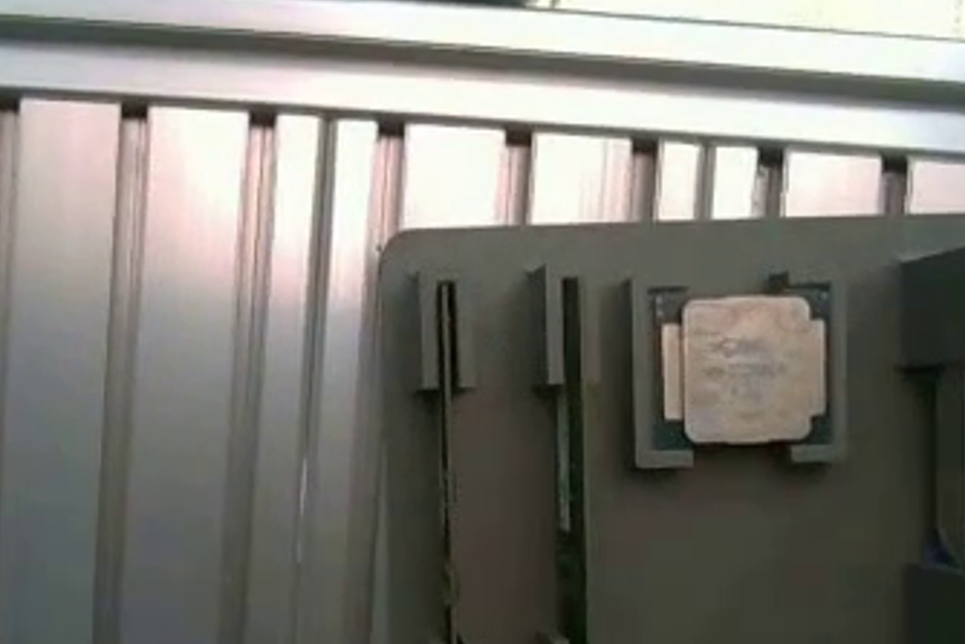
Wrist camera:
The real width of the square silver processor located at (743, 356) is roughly 48 mm.
